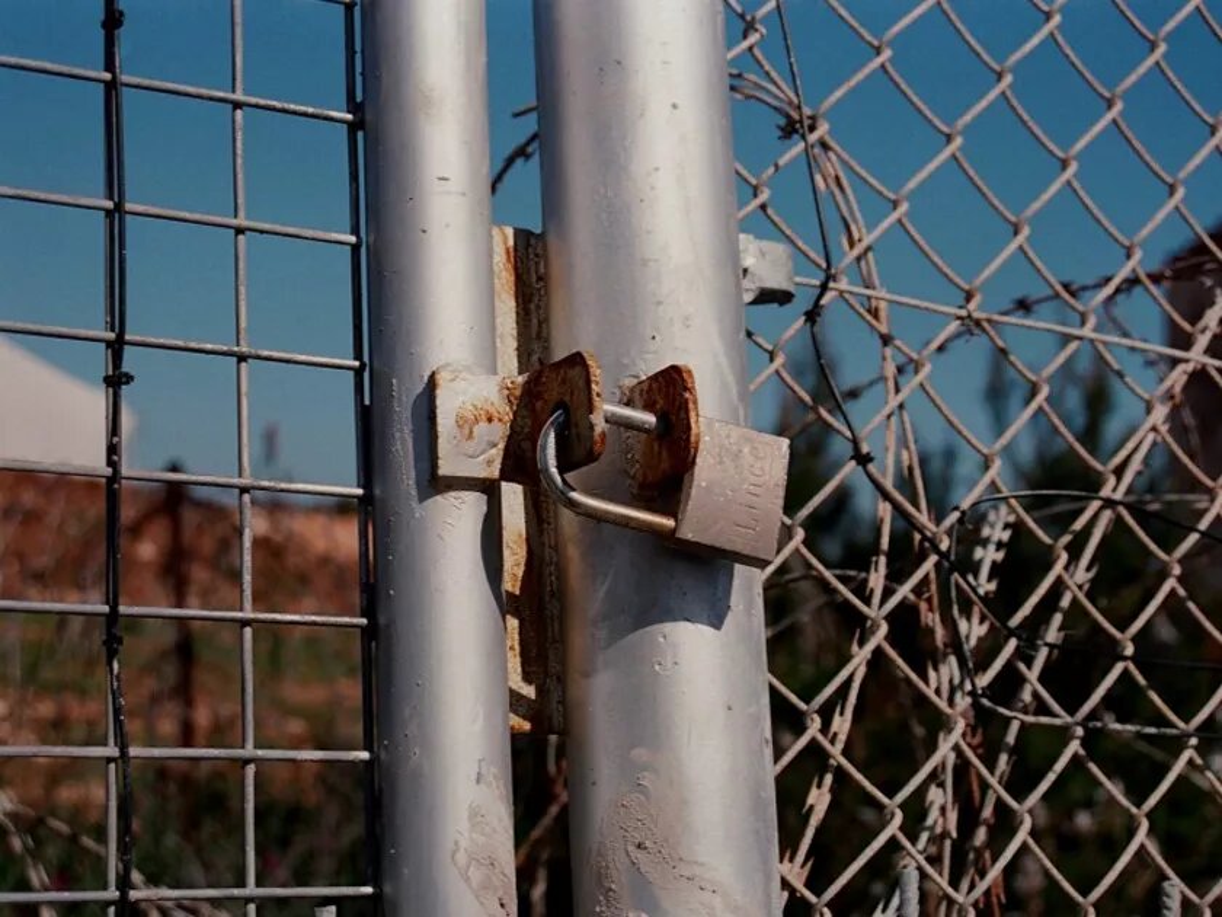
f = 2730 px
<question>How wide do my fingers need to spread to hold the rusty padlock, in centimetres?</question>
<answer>4 cm</answer>
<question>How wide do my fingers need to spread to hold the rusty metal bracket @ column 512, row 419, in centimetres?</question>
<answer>3 cm</answer>
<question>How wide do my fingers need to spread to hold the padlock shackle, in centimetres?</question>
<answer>4 cm</answer>
